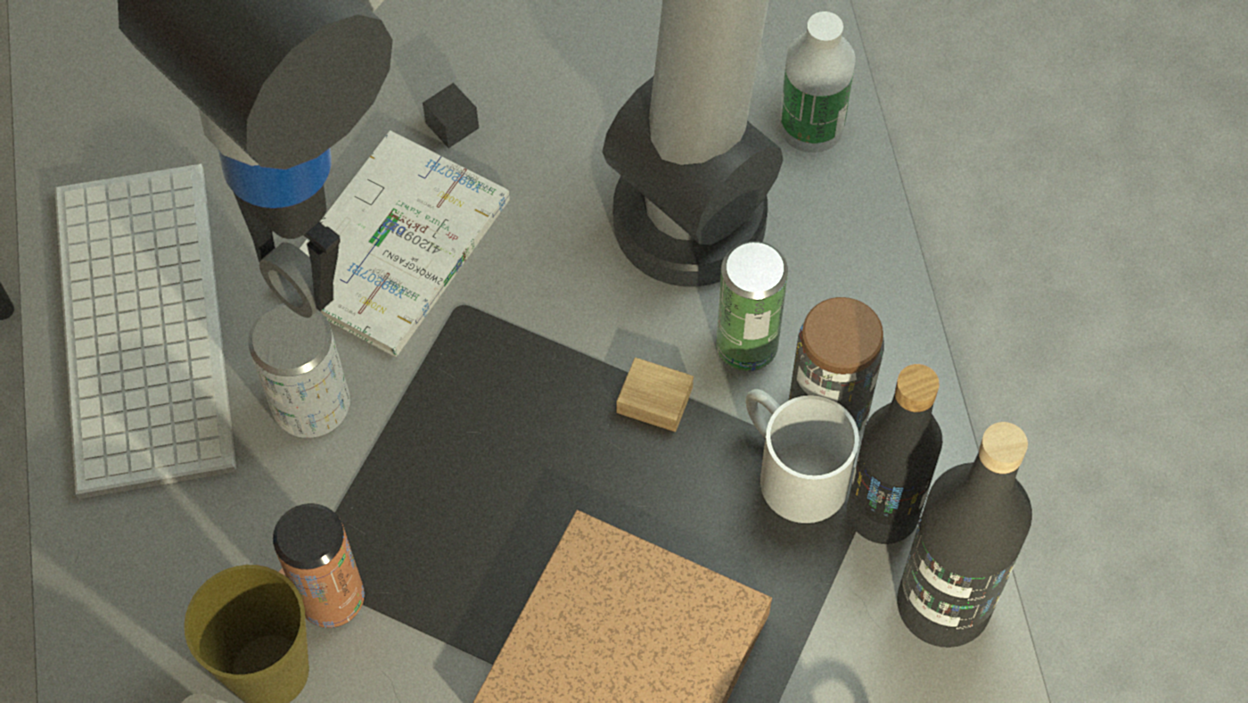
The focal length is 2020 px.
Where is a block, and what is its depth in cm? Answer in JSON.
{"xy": [450, 115], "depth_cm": 179.2}
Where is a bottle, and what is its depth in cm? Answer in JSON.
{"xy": [897, 460], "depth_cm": 150.5}
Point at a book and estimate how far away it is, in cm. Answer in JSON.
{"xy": [404, 238], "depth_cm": 175.6}
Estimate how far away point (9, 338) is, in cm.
243.9
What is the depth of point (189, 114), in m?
1.836
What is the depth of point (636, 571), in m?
1.584
